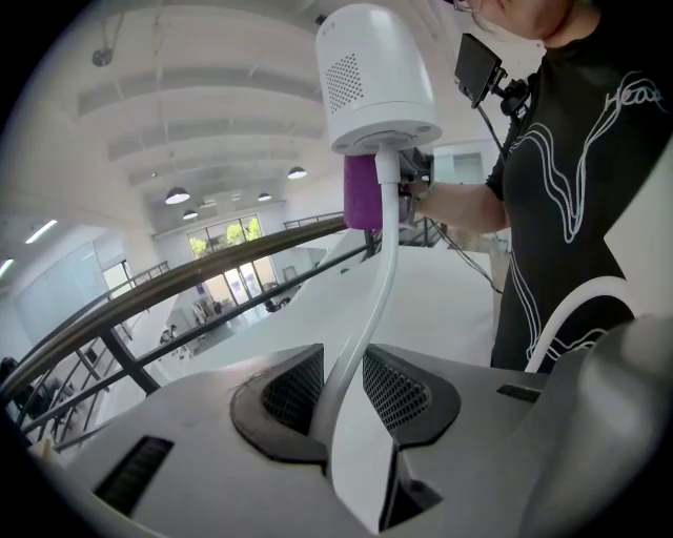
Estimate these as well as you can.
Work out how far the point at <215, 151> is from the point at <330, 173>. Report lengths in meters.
Roughly 3.778 m in a straight line.

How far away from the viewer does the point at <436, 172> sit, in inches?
Around 171.8 in.

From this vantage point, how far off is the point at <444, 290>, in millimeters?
It's roughly 519 mm from the lens.

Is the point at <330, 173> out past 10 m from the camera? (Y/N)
N

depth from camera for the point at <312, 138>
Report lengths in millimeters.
The point at <312, 138> sits about 4485 mm away.

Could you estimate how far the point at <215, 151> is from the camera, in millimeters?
It's 3237 mm away.

